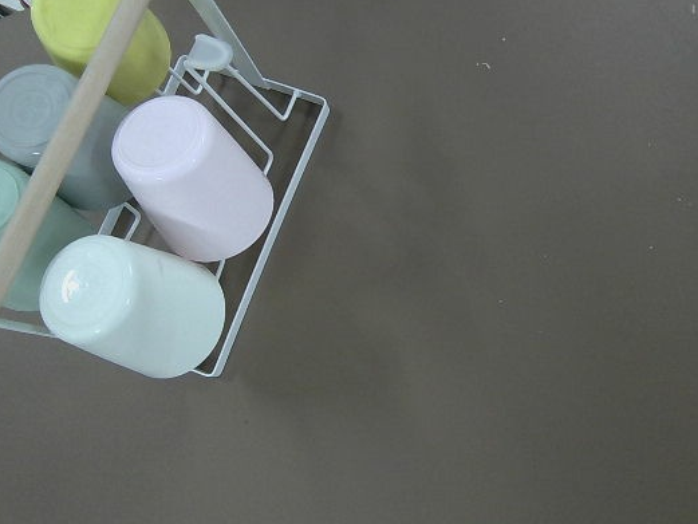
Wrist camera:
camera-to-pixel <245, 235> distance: 38.3 cm
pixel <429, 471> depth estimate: 43.0 cm
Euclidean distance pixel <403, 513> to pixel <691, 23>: 42.4 cm
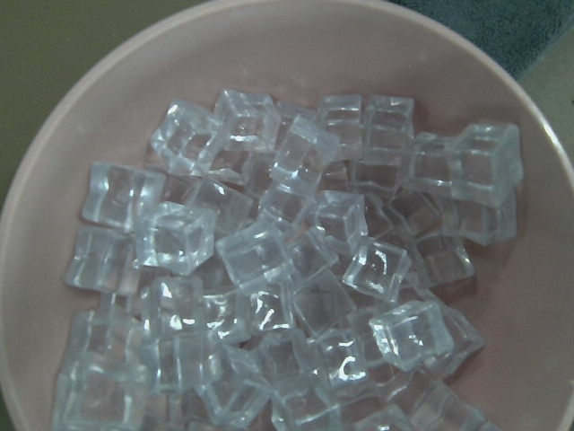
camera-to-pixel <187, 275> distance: 17.2 cm
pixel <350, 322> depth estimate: 18.7 cm
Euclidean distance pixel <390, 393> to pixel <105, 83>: 16.7 cm
